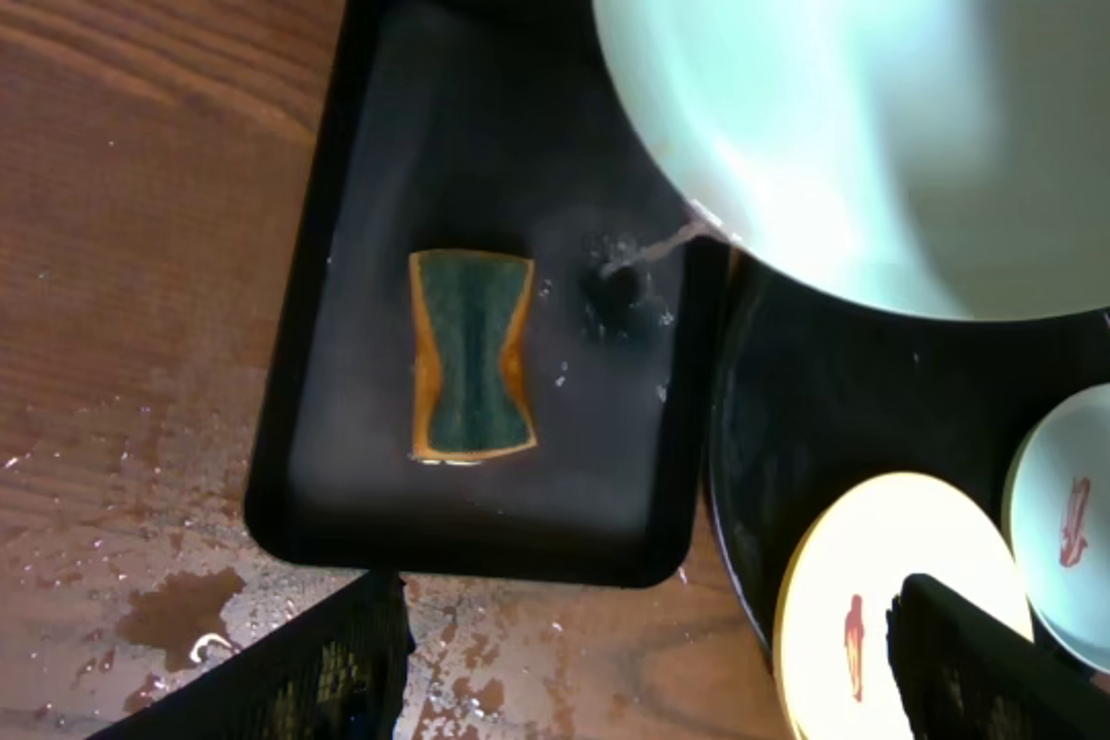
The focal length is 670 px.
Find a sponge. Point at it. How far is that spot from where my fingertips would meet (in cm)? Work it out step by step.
Where the fingertips would meet: pixel (643, 607), depth: about 9.5 cm
Sponge: pixel (473, 424), depth: about 29.1 cm
Ahead = object depth - fingertip depth = 29.1 - 9.5 = 19.6 cm
Right of the fingertips: about -7.6 cm
Down from the fingertips: about -1.1 cm
Straight-line distance = sqrt(ahead^2 + right^2 + down^2) = sqrt(19.6^2 + (-7.6)^2 + (-1.1)^2) = 21.1 cm
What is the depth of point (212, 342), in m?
0.284
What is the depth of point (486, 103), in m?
0.330
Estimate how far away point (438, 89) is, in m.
0.321
